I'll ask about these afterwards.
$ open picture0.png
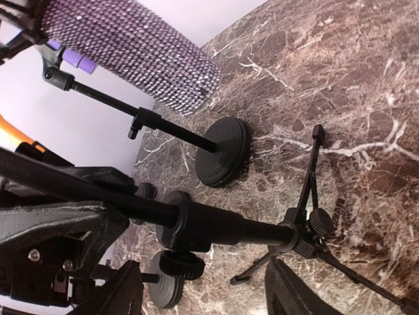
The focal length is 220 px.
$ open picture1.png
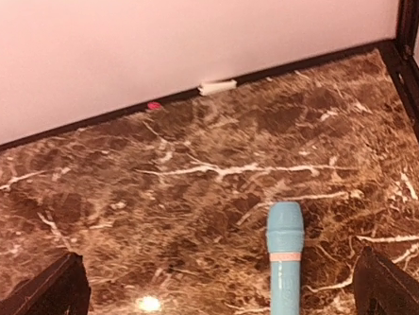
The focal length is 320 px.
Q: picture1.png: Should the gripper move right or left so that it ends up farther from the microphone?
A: Left
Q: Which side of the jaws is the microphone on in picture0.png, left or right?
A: Left
